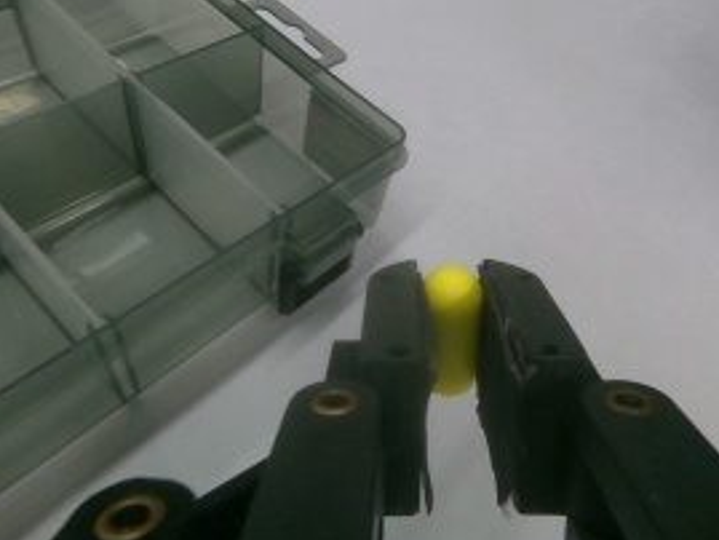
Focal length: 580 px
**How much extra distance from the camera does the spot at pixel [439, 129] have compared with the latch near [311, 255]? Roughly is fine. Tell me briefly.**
Estimated 0.08 m.

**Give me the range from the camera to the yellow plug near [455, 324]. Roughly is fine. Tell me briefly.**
About 0.10 m from the camera.

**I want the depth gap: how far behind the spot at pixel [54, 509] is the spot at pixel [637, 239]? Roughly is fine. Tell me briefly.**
0.08 m more distance.

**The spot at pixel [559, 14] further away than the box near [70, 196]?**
yes

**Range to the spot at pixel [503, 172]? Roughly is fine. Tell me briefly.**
Close to 0.23 m.

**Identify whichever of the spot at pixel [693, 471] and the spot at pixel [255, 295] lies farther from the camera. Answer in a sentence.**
The spot at pixel [255, 295] is further away.

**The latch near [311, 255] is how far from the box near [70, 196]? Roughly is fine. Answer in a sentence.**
It's about 0.08 m.

